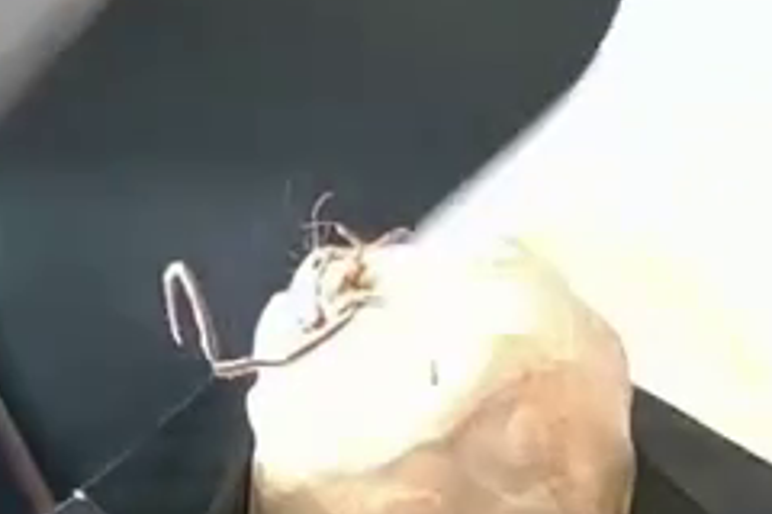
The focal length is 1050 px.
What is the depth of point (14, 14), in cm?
24.7
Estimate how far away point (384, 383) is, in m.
0.085
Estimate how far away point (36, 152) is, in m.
0.279
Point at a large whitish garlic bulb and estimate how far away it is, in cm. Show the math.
Position in the image: (445, 438)
Endpoints: (257, 475), (633, 467)
Span in pixels = √((633 − 257)² + (475 − 467)²) = 376 px
Real span ≈ 3.0 cm
Distance = focal length × real span / span in pixels = 1050 × 3.0 / 376 = 8.4 cm
